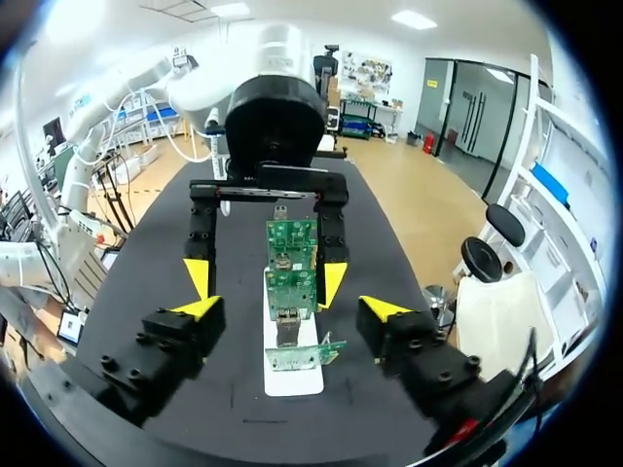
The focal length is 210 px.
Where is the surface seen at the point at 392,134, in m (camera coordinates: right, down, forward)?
(1.955, -1.922, 3.646)

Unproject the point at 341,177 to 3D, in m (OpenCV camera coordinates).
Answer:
(0.037, -0.043, 0.171)

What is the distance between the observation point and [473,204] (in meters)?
2.172

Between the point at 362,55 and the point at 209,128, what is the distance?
14.468 feet

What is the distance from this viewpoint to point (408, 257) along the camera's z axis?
1441mm

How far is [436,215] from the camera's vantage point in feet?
6.174

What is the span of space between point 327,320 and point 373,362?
0.334ft

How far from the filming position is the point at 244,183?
0.545 ft

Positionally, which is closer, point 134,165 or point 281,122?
point 281,122

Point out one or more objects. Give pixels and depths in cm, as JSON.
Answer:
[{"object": "boards", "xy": [290, 288], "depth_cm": 21.7}]

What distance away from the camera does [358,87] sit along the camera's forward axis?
328.1cm

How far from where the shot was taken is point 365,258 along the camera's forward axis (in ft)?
1.323

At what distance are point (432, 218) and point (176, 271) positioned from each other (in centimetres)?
223.2

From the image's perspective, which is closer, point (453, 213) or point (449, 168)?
point (453, 213)

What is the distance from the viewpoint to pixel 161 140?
3.530m

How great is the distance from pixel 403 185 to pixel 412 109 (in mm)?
2882

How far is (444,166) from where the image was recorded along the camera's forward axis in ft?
10.121

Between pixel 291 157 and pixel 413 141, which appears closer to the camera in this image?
pixel 291 157
